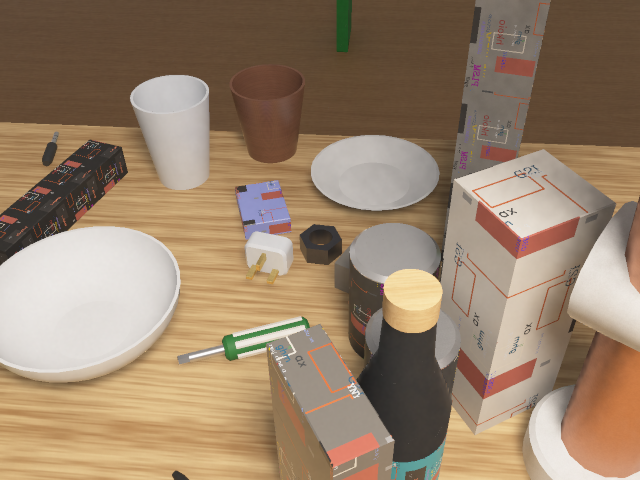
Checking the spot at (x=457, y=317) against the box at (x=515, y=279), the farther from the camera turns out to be the spot at (x=457, y=317).
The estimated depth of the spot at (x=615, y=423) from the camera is 444 millimeters.
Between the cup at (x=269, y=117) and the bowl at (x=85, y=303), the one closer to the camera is the bowl.
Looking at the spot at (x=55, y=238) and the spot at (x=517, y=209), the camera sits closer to the spot at (x=517, y=209).
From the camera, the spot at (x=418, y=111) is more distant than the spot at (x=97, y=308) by 1802 millimeters.
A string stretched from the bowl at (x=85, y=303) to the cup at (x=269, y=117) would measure 290 millimeters.
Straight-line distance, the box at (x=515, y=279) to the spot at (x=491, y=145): 196 millimeters.
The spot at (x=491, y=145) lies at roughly 594 millimeters from the camera.
